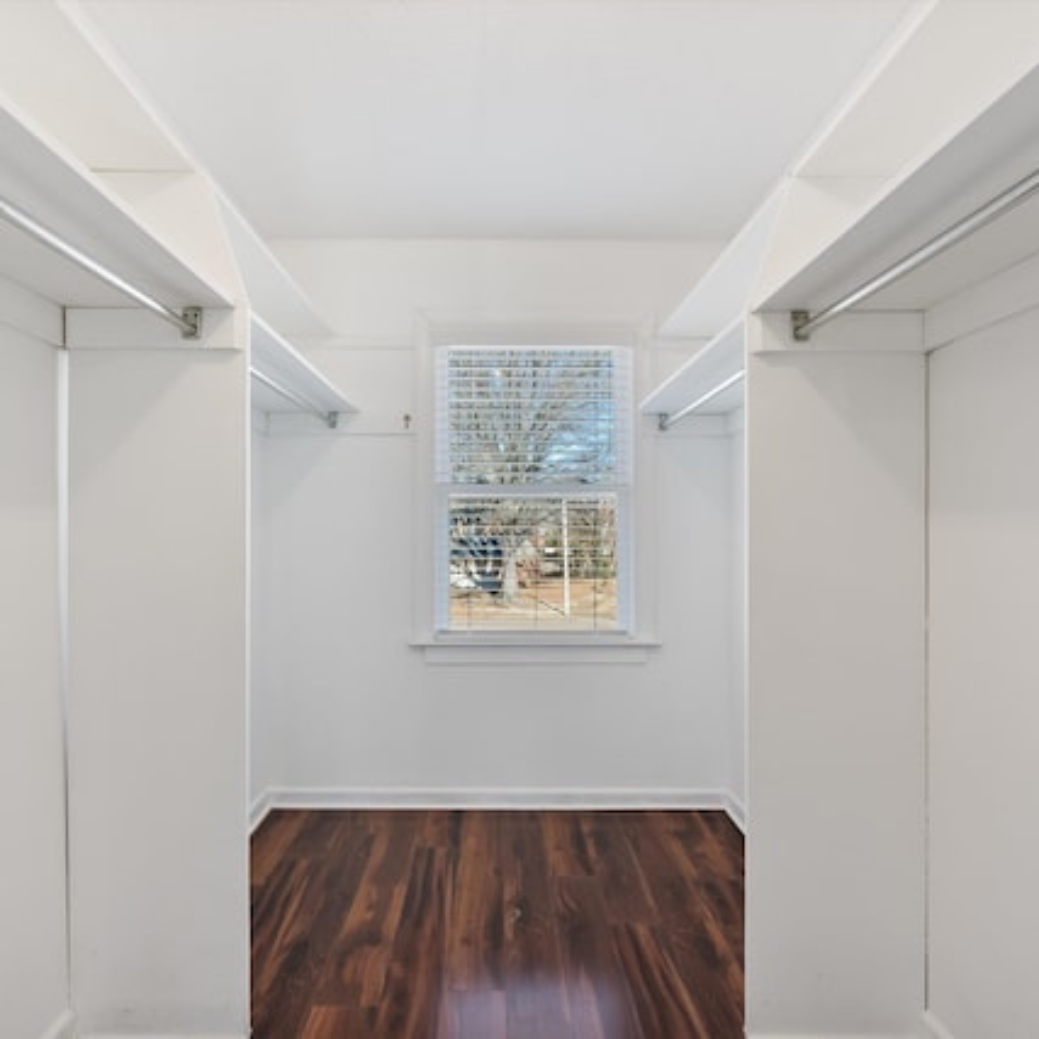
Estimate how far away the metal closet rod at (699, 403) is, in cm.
275.4
